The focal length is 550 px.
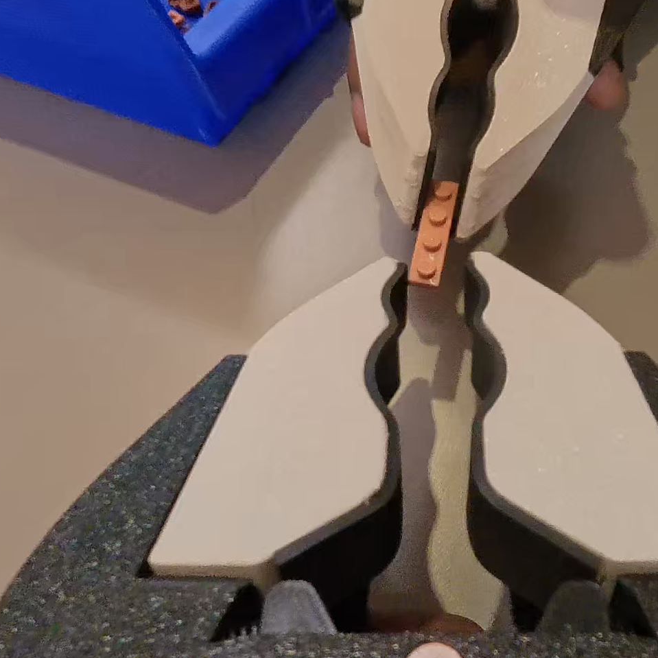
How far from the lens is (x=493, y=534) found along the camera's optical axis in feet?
0.232

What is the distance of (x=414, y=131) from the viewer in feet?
0.456

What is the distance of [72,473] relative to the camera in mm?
185

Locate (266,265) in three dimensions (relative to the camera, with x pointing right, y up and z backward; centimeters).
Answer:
(-2.0, 2.4, -21.1)

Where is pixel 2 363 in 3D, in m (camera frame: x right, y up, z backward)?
(-0.102, -0.010, -0.208)

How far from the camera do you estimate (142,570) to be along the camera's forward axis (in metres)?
0.070

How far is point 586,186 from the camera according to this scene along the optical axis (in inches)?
8.04

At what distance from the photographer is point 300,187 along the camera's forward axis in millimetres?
227

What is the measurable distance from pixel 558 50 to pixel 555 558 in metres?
0.127

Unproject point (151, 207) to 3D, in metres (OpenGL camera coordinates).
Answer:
(-0.065, 0.048, -0.233)

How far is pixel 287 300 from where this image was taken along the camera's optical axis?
0.202m

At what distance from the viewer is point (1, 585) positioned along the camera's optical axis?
17.2cm

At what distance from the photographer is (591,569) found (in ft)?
0.196
